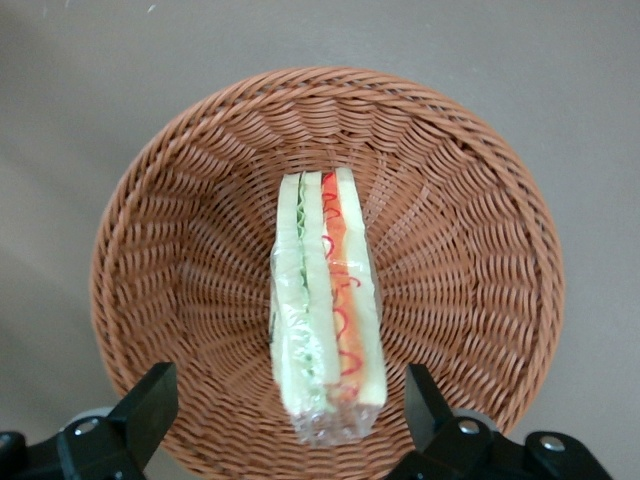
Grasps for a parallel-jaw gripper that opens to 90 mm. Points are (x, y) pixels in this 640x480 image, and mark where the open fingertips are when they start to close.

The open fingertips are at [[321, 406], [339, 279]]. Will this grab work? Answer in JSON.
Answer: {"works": false, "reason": "finger_hits_object"}

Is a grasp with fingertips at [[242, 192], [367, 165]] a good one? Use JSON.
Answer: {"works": false, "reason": "slips"}

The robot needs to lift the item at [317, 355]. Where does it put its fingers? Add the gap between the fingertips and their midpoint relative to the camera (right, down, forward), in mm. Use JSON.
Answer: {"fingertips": [[248, 343], [413, 338]], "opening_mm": 81, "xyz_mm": [4, 47, 190]}

